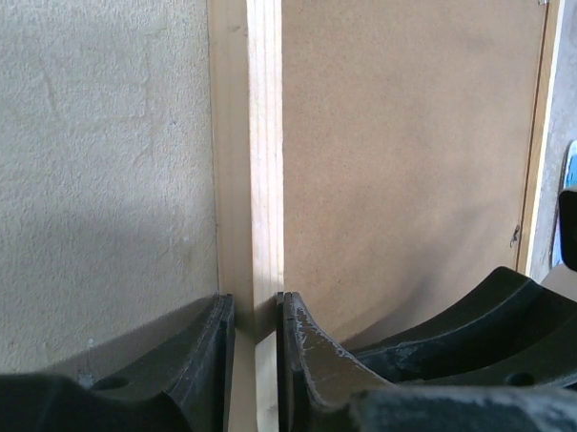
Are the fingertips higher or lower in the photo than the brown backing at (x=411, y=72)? Lower
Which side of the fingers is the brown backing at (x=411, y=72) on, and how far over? Right by 78 mm
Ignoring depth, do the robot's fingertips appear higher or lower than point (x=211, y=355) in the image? Higher
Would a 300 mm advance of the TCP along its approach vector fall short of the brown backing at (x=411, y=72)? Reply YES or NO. NO
